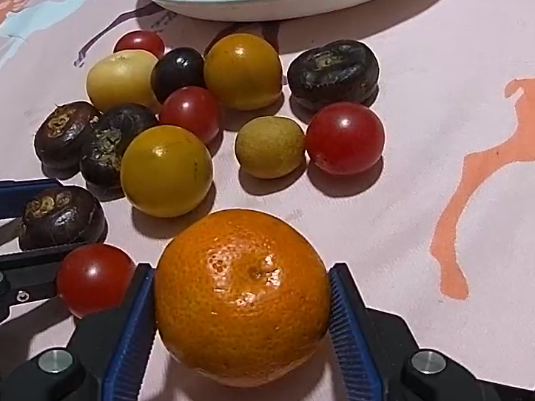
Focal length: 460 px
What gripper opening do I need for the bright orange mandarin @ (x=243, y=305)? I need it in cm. About 4cm.
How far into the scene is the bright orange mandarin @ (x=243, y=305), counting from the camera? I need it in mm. About 103mm.
